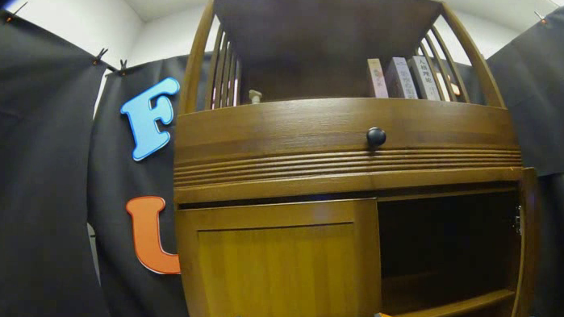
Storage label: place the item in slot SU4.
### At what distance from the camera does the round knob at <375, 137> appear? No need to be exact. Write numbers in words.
Thirty-two centimetres

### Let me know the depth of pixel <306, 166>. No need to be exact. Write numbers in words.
Thirty-two centimetres

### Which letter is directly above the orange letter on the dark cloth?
The blue letter F

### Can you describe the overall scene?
A brown wooden cabinet stands in the middle, with a drawer, a lower compartment that is partly open and a raised upper section. Dark cloth hangs around it, held up with clips. Large colourful letters are on the cloth to the left.

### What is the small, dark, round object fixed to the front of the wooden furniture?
A drawer knob

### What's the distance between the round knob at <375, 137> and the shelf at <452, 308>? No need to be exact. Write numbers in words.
Thirty-two centimetres

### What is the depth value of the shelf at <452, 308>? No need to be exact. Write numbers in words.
Twenty-six centimetres

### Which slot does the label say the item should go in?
The label says the item should go in slot SU4.

